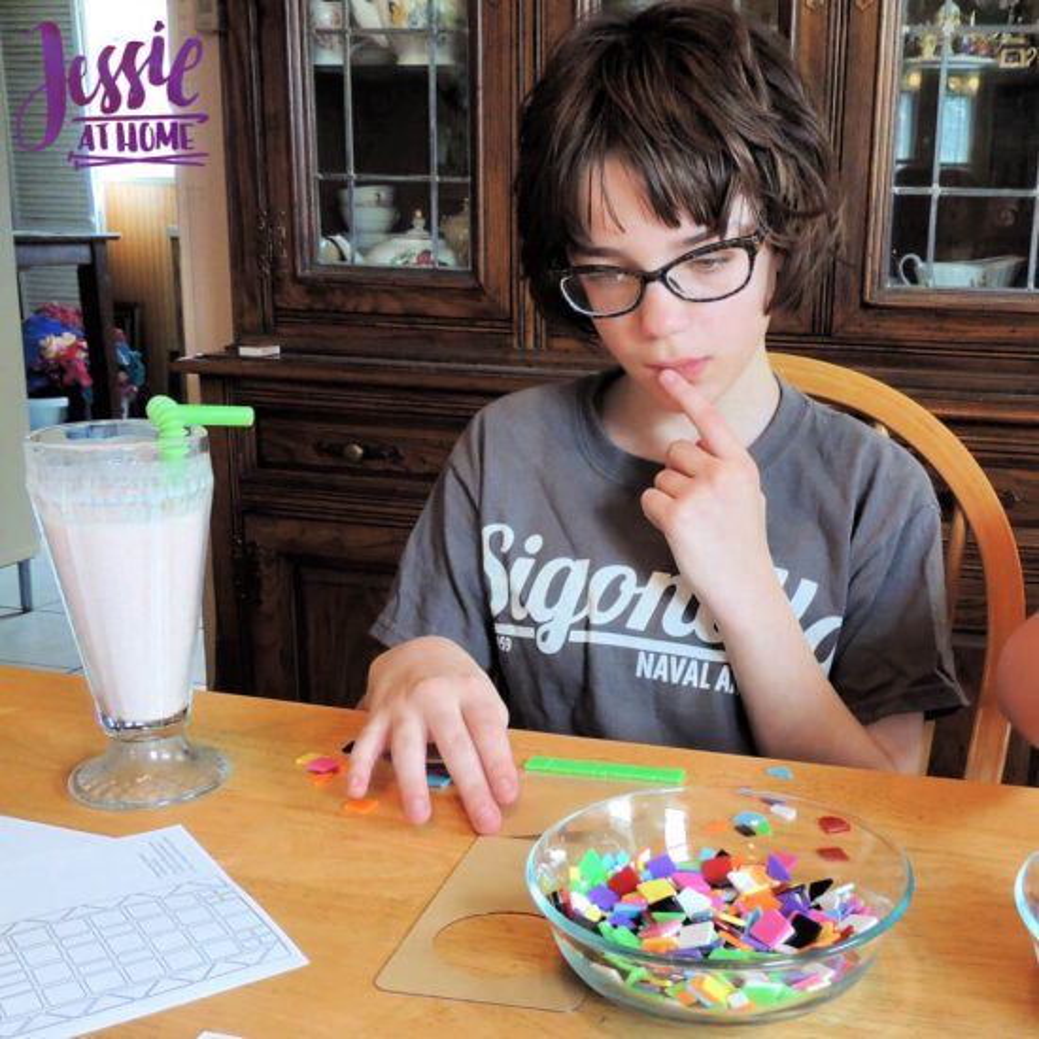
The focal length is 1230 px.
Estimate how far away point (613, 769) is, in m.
0.776
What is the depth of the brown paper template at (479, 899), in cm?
57.7
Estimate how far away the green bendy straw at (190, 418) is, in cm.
74.6
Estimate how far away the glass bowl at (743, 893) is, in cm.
58.6
